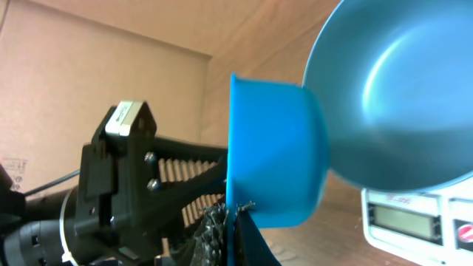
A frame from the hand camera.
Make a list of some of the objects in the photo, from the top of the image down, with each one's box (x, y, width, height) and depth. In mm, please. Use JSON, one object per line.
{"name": "blue bowl", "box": [304, 0, 169, 192], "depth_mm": 222}
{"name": "cardboard box", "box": [0, 1, 209, 191], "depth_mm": 699}
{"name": "white digital kitchen scale", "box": [361, 178, 112, 87], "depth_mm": 197}

